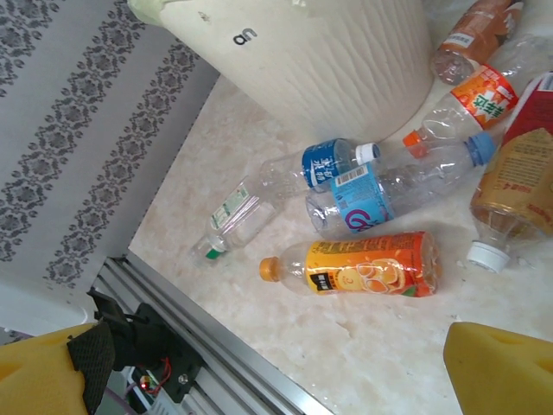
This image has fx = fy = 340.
**what is distance of the orange juice bottle seen at (372,263) to the camera
Report lengths in metres. Leave out the unit.**
0.328

**What's the horizontal offset of the orange juice bottle seen at (372,263) from the tool tip in this view, in metres? Leave out the unit. Use signs: + is right.**
0.093

